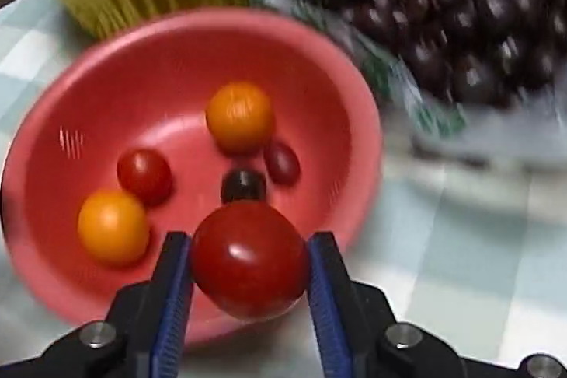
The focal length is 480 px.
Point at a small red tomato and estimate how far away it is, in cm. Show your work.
Location: (144, 176)
Edge pixels: (122, 155), (171, 193)
Apparent size = √((171 − 122)² + (193 − 155)²) = 62 px
Real size ≈ 3.5 cm
Distance from the camera = focal length × real size ÷ apparent size = 480 × 3.5 ÷ 62 = 27.1 cm
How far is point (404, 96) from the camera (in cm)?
21.7
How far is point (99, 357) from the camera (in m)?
0.073
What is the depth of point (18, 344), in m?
0.230
